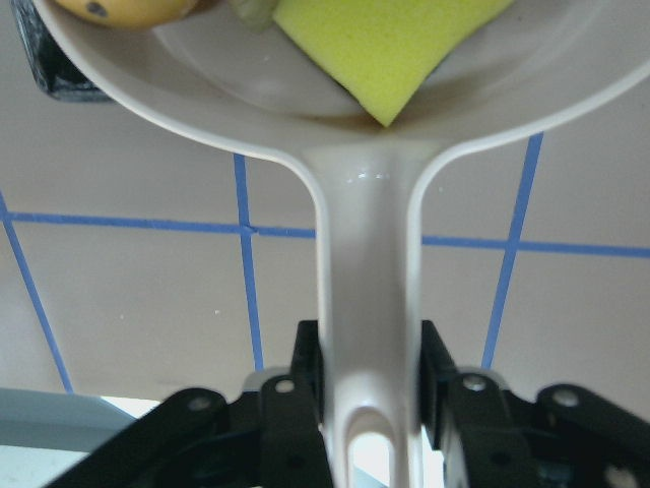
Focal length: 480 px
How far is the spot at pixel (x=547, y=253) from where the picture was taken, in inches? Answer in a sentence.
The spot at pixel (x=547, y=253) appears at a camera distance of 16.4 inches.
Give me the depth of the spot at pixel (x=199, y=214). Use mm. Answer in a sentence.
The spot at pixel (x=199, y=214) sits 431 millimetres from the camera.
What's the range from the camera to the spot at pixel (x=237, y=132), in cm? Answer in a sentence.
Looking through the camera, the spot at pixel (x=237, y=132) is about 16.0 centimetres away.
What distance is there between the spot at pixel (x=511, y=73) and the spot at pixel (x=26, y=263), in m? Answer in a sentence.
The actual distance between the spot at pixel (x=511, y=73) and the spot at pixel (x=26, y=263) is close to 0.488 metres.
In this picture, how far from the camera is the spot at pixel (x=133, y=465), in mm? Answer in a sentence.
Along the camera's viewing axis, the spot at pixel (x=133, y=465) is 84 millimetres out.
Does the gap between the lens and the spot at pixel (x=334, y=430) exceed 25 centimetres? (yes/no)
No
